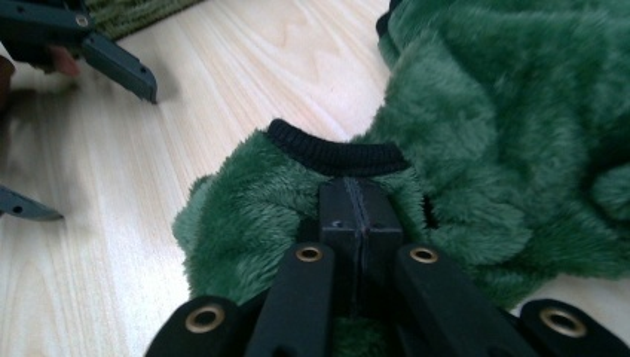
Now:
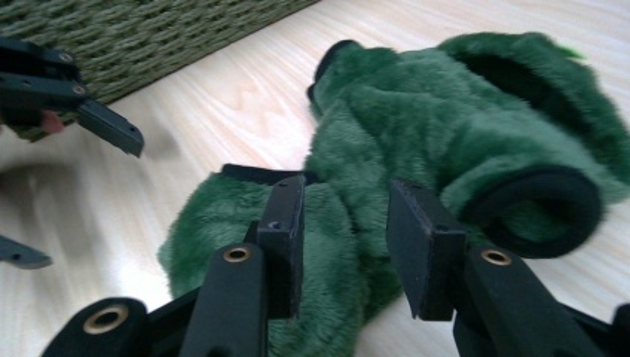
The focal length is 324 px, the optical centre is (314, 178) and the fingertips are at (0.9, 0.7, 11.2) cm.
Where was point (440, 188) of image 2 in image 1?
[599, 170]
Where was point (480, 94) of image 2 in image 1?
out of view
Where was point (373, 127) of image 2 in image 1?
[483, 68]
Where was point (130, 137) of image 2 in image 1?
[141, 80]
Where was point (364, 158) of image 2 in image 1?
[466, 115]
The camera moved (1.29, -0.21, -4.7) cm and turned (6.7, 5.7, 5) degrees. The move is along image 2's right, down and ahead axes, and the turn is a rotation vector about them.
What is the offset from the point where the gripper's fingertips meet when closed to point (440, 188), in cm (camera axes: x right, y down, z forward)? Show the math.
Same point in image 1: (599, 170)
Lens distortion: small
Without the rotation = (599, 170) rotated by (-6.7, -5.7, -5) degrees = (546, 185)
Shift in x = 546 - 440 = 106 px
Pixels from centre = 546 - 314 = 232 px
Depth = (focal length × move right - pixels from centre × move ahead) / shift = (324 × 1.29 - 232 × (-4.7)) / 106 = (417.96 - (-1090.4)) / 106 = 1508.36 / 106 = 14.2 cm
Right of the camera = (x - centre x) × depth / focal length = (440 - 314) × 14.2 / 324 = 5.5 cm
Down from the camera = (y - centre y) × depth / focal length = (188 - 178) × 14.2 / 324 = 0.4 cm
From the fingertips = (right, down, depth) - fingertips = (5.5, 0.4, 14.2) - (0.9, 0.7, 11.2) = (4.6, -0.3, 3.0) cm
Between the fingers? no
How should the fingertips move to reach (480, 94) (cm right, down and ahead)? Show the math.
Same point in image 1: out of view, so can't triangulate
Estimated depth ≈ 15.5 cm
Right of the camera = (x - centre x) × depth / focal length = (480 - 314) × 15.5 / 324 = 7.9 cm
Down from the camera = (y - centre y) × depth / focal length = (94 - 178) × 15.5 / 324 = -4.0 cm
From the fingertips = (right, down, depth) - fingertips = (7.9, -4.0, 15.5) - (0.9, 0.7, 11.2) = (7.0, -4.7, 4.3) cm
Between the fingers? no
